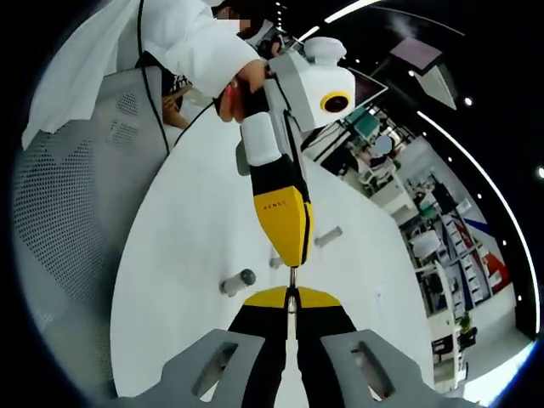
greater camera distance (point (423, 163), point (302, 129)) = Point (423, 163)
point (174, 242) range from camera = 21 cm
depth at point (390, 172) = 307 cm
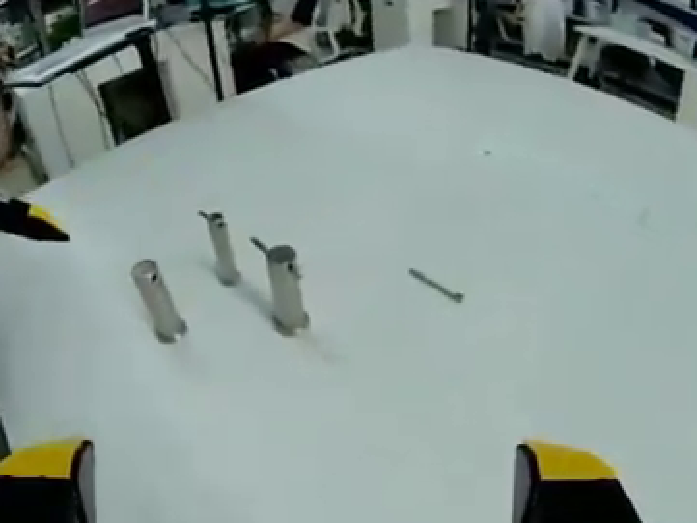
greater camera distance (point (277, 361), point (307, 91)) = Point (307, 91)
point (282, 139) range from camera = 54 cm
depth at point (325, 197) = 42 cm
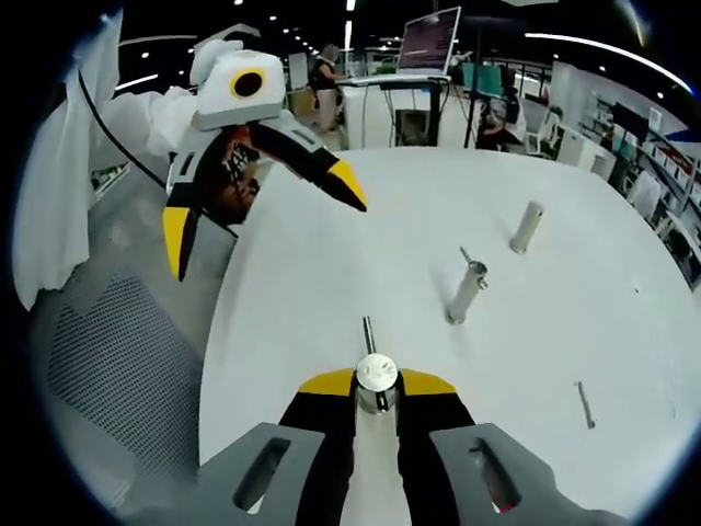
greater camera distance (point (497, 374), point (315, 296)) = Point (315, 296)
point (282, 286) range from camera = 22 cm
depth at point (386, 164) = 40 cm
